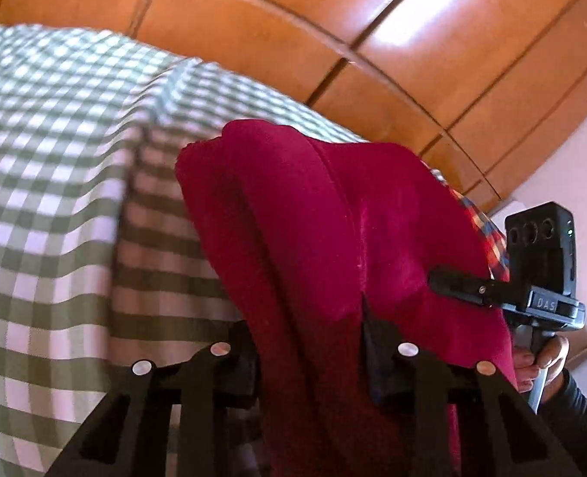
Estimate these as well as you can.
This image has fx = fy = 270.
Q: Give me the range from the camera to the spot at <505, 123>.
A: 63.0 cm.
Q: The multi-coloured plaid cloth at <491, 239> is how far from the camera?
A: 59.7 cm.
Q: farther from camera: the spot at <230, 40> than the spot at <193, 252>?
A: Yes.
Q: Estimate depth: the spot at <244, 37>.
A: 37.1 cm.
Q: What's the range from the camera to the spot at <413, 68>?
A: 46.9 cm.
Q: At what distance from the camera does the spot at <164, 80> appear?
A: 23.8 cm.
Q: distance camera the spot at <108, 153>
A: 14.6 cm.
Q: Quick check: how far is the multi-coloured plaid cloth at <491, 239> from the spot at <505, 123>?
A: 42.3 cm.
